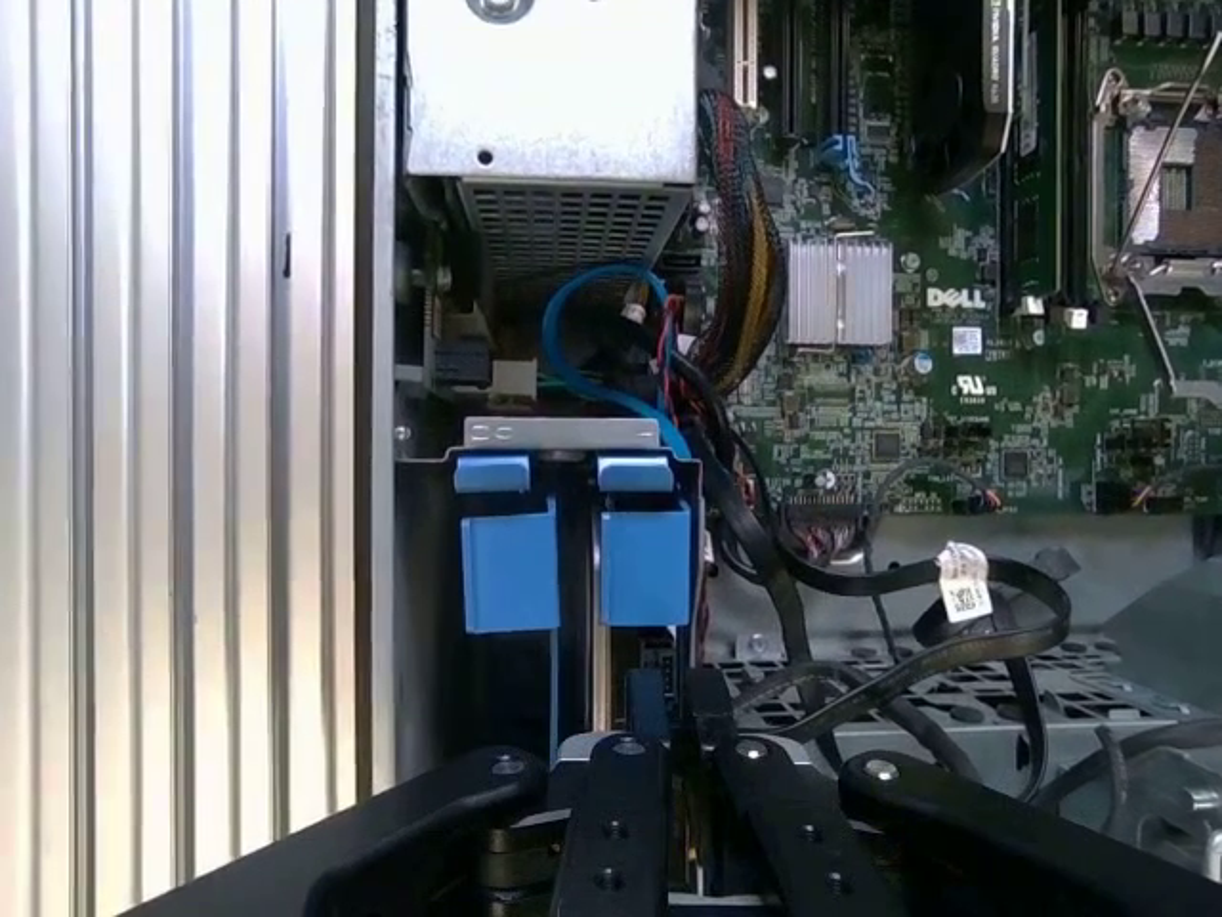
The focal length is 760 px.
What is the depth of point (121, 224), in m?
0.309
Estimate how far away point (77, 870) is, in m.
0.309
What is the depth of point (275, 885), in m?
0.080
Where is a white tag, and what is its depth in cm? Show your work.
Pixel: (959, 585)
Opposite edges: (959, 544), (970, 619)
Size in the image = √((970 − 959)² + (619 − 544)²) = 76 px
Real size ≈ 2.1 cm
Distance from the camera = focal length × real size ÷ size in the image = 760 × 2.1 ÷ 76 = 21.0 cm
